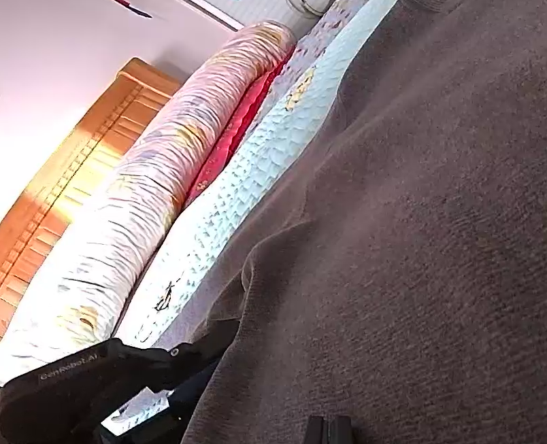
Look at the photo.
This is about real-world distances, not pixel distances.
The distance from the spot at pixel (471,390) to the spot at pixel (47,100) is 2013 mm.
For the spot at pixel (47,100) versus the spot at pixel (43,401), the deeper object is the spot at pixel (47,100).
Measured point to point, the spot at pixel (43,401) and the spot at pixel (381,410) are 198 mm apart.
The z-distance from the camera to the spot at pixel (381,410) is 132 mm.
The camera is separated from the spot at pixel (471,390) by 110 mm.
